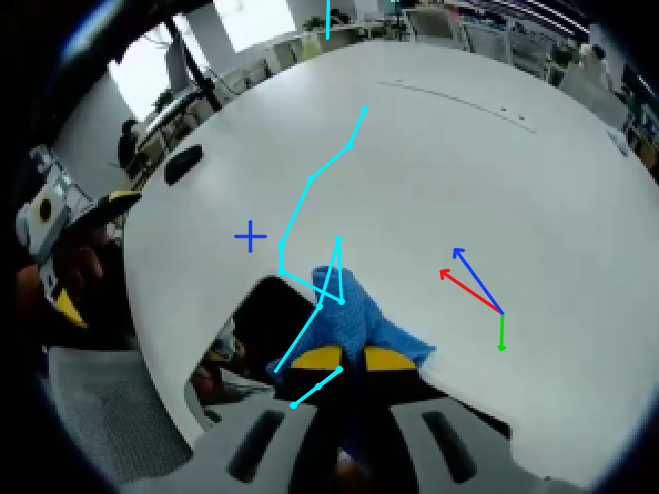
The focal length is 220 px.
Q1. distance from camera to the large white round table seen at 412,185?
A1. 7.2 in

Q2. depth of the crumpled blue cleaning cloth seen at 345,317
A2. 3.9 in

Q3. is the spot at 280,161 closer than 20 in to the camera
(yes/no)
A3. yes

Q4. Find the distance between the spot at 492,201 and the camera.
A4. 6.2 in

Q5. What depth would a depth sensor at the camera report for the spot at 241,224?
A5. 8.2 in

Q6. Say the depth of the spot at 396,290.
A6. 5.6 in

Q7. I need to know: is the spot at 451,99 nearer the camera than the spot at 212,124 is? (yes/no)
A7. yes

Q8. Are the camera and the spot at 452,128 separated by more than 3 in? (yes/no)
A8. yes

